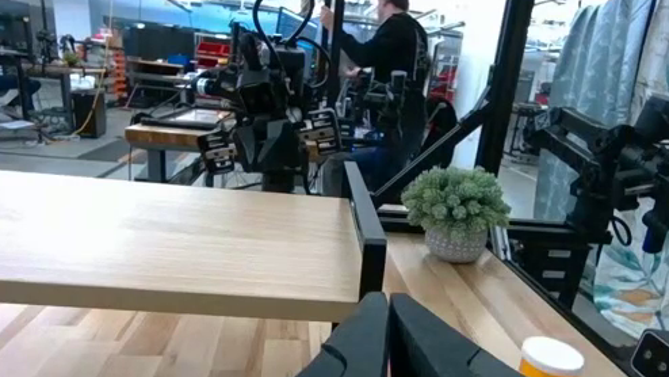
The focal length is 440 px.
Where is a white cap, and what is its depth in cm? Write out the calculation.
Pixel: (546, 351)
Edges: (522, 346), (582, 366)
Apparent span = √((582 − 522)² + (366 − 346)²) = 63 px
True span ≈ 4.9 cm
Distance from the camera = focal length × true span ÷ apparent span = 440 × 4.9 ÷ 63 = 34.2 cm
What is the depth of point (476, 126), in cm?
75.2
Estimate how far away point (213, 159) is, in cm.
57.7
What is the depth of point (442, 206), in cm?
63.5
